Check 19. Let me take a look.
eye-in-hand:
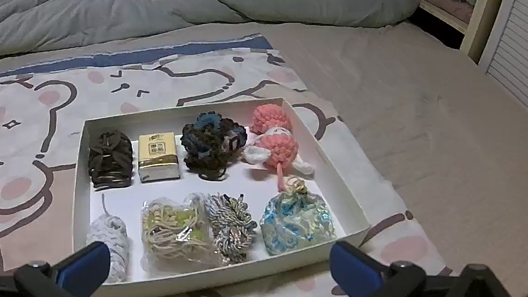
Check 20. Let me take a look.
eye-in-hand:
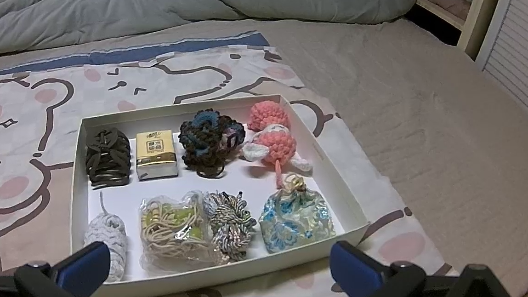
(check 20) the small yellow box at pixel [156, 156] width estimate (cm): 5.4
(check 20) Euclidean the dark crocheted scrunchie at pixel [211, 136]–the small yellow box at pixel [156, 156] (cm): 7.8
